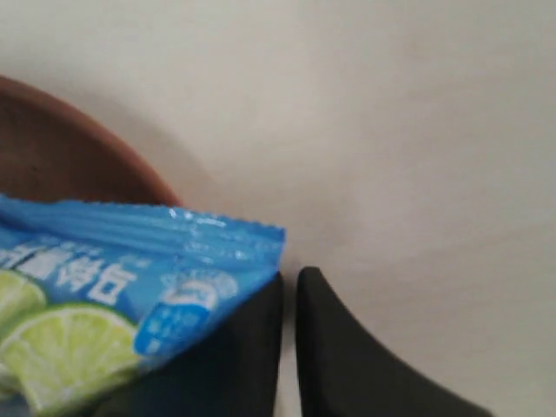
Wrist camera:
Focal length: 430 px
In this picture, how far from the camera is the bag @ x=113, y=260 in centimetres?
8.4cm.
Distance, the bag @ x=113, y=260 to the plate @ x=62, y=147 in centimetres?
4.5cm.
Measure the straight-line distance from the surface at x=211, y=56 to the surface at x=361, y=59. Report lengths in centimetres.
3.9cm.
